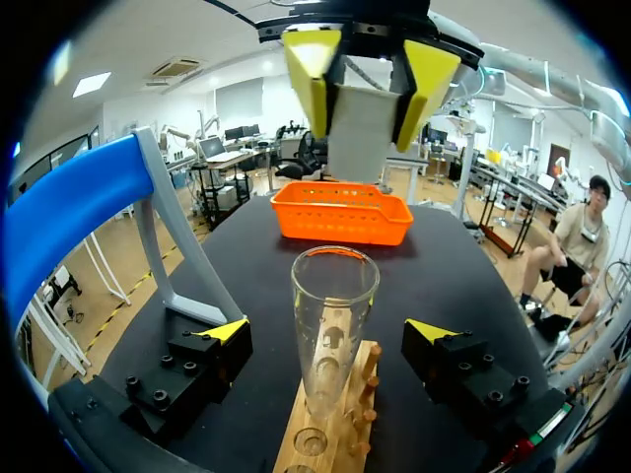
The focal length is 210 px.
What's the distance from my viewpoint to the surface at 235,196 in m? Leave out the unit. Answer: 2.44
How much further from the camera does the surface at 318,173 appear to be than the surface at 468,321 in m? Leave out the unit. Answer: 2.75
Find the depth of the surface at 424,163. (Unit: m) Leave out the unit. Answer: 1.55
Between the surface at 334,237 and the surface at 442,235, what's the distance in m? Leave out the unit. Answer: 0.28
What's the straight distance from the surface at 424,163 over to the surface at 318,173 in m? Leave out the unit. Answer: 1.77
